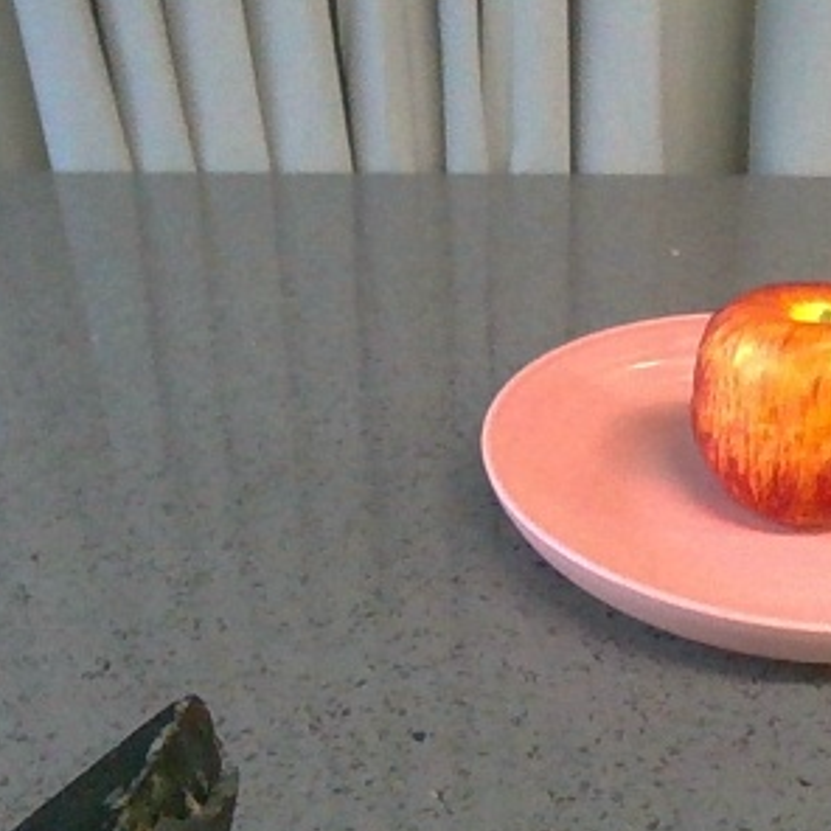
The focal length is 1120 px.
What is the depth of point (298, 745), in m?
0.259
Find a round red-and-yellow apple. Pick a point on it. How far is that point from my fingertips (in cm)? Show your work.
Where the fingertips would meet: pixel (667, 713), depth ≈ 10.2 cm
Round red-and-yellow apple: pixel (815, 374), depth ≈ 29.3 cm
Ahead = object depth - fingertip depth = 29.3 - 10.2 = 19.1 cm
Right of the fingertips ≈ 5.6 cm
Down from the fingertips ≈ -4.8 cm
Total distance = √(ahead² + right² + down²) = √(19.1² + 5.6² + (-4.8)²) = 20.5 cm
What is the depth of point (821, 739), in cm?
26.2
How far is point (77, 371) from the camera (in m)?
0.444
